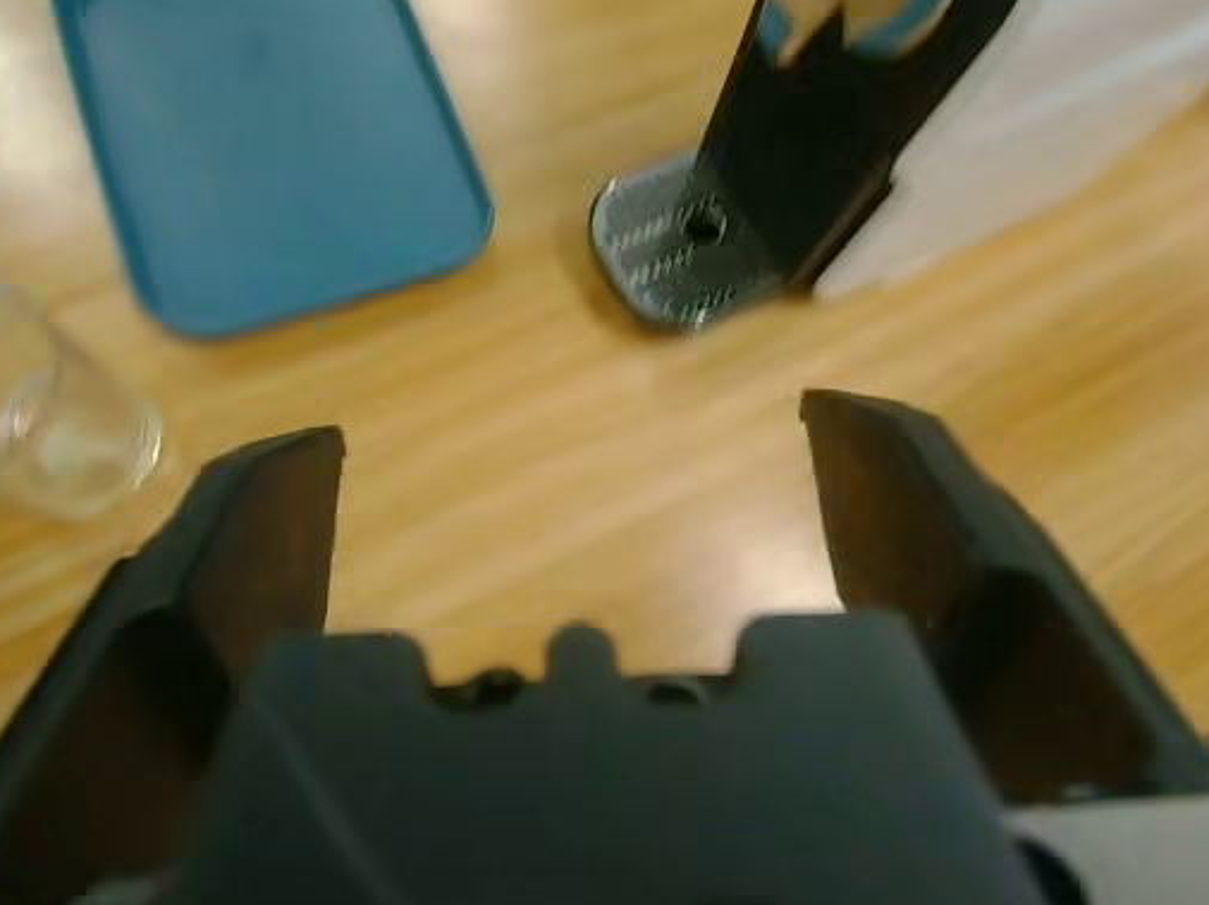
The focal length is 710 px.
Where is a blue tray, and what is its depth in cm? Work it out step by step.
Pixel: (283, 151)
Edge pixels: (97, 158), (430, 61)
Span in the image = √((430 - 97)² + (158 - 61)²) = 347 px
True span ≈ 17.0 cm
Depth = focal length × true span / span in the image = 710 × 17.0 / 347 = 34.8 cm
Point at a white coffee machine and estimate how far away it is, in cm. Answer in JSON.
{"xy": [971, 32], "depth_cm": 19.8}
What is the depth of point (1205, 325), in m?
0.383
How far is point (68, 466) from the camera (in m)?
0.258
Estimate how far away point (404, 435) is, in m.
0.326
